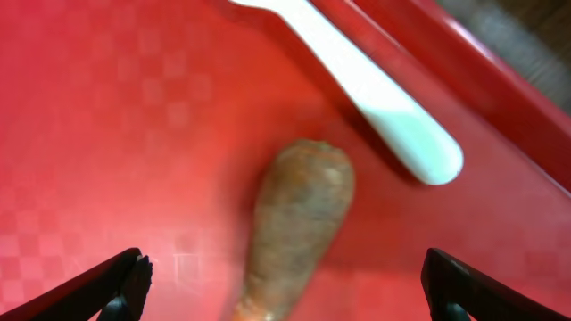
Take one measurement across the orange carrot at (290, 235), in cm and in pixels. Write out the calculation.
True size ≈ 2.8 cm
Edge pixels: (254, 219), (325, 251)
Size in pixels = √((325 − 254)² + (251 − 219)²) = 78 px
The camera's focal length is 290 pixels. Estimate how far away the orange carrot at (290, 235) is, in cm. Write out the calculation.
Depth = focal length × true size / size in pixels = 290 × 2.8 / 78 = 10.4 cm
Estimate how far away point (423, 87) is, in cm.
12.7
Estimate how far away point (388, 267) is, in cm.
13.2
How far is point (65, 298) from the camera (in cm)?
6.2
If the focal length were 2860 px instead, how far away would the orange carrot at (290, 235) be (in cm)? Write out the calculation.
Depth = focal length × true size / size in pixels = 2860 × 2.8 / 78 = 102.7 cm
